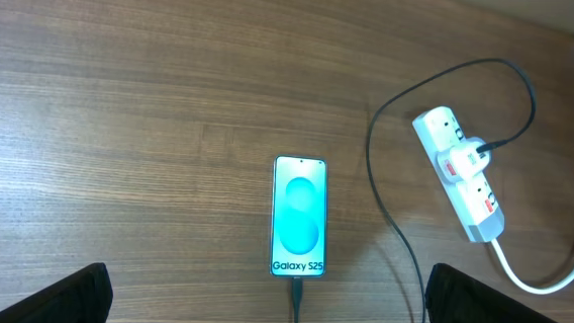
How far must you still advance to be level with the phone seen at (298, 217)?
Approximately 267 mm.
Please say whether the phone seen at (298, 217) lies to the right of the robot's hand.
Yes.
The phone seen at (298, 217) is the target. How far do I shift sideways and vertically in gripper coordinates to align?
Right by 33 mm / down by 166 mm.
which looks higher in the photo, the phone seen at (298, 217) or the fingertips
The phone seen at (298, 217).
